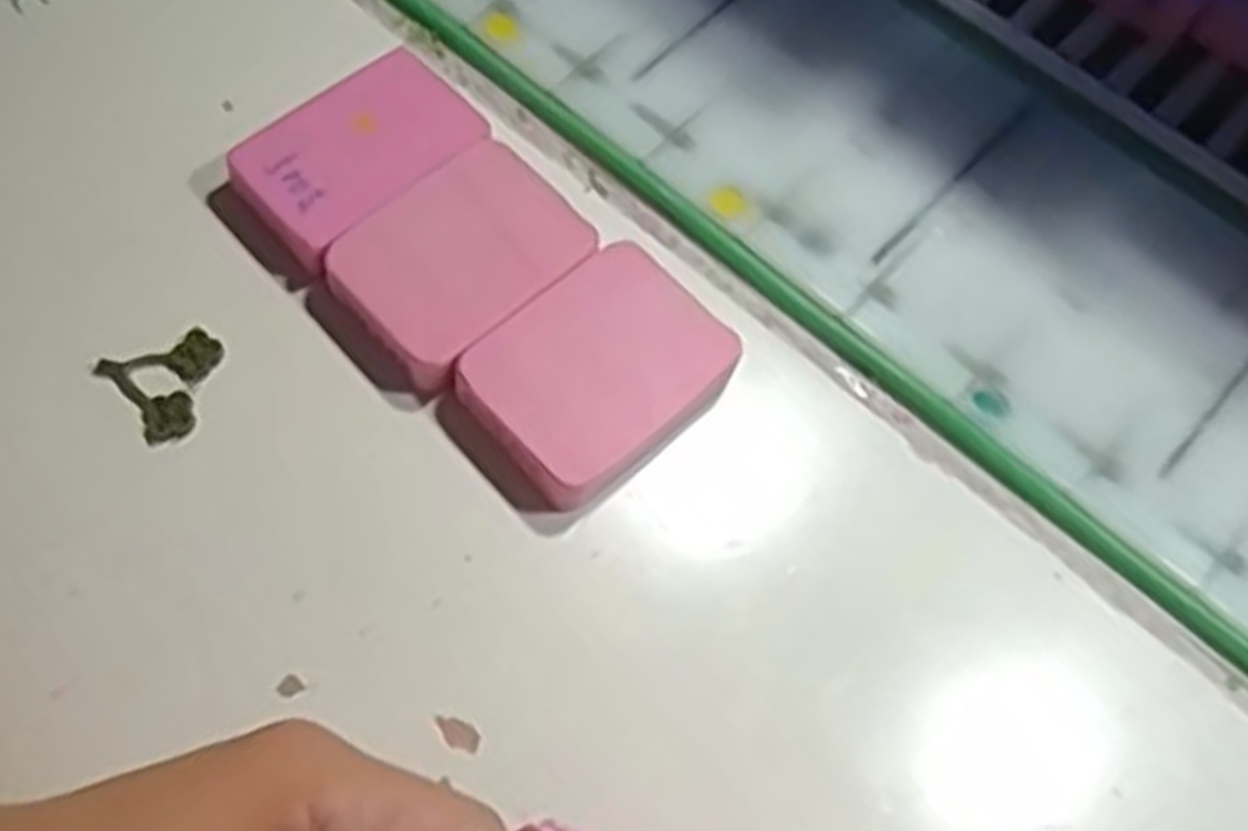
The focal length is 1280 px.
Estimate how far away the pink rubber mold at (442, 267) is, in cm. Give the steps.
Opposite edges: (376, 352), (554, 188)
True size ≈ 7.1 cm
Size in pixels = sqrt((554 - 376)^2 + (352 - 188)^2) = 242 px
Depth = focal length * true size / size in pixels = 1280 * 7.1 / 242 = 37.6 cm
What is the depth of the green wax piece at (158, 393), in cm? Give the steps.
Opposite edges: (97, 378), (219, 339)
True size ≈ 3.6 cm
Size in pixels = sqrt((219 - 97)^2 + (378 - 339)^2) = 128 px
Depth = focal length * true size / size in pixels = 1280 * 3.6 / 128 = 36.0 cm
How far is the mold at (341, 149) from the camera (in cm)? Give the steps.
Opposite edges: (256, 227), (442, 77)
True size ≈ 7.3 cm
Size in pixels = sqrt((442 - 256)^2 + (227 - 77)^2) = 239 px
Depth = focal length * true size / size in pixels = 1280 * 7.3 / 239 = 39.1 cm
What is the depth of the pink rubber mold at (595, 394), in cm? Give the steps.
Opposite edges: (497, 456), (692, 295)
True size ≈ 7.1 cm
Size in pixels = sqrt((692 - 497)^2 + (456 - 295)^2) = 253 px
Depth = focal length * true size / size in pixels = 1280 * 7.1 / 253 = 35.9 cm
